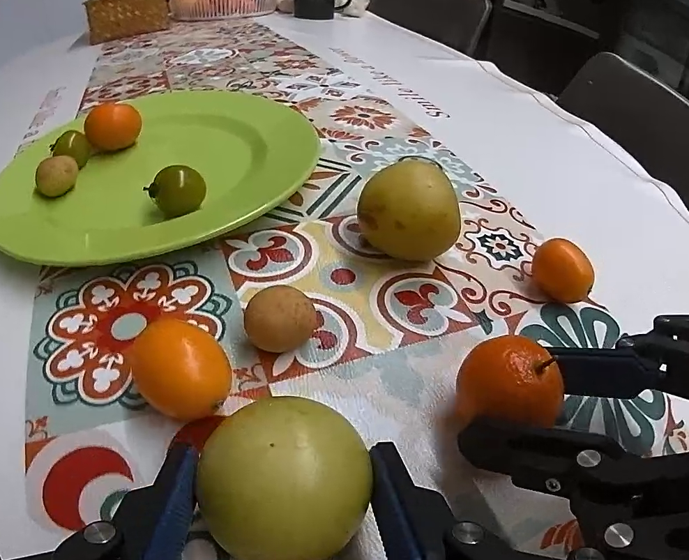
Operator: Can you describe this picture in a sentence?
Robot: Black gripper jaws are around a round yellow-green fruit on a table with a colourful patterned covering, with other small fruits and a green plate nearby.
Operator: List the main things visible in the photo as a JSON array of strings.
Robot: ["green plate", "orange fruits", "yellow-green fruits", "small green fruits", "small brown fruits", "patterned table covering", "black gripper jaws", "dark chairs"]
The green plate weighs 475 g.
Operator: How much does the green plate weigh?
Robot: 475 g
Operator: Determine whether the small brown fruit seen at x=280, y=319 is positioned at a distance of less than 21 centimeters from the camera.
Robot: yes
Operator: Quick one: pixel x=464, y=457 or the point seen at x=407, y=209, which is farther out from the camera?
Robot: the point seen at x=407, y=209
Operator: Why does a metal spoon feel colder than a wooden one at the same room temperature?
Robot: Metal conducts heat away from your hand faster than wood does.
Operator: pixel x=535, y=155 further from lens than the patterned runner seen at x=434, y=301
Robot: yes
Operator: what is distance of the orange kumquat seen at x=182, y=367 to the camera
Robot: 12.5 centimeters
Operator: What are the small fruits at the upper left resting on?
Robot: A green plate
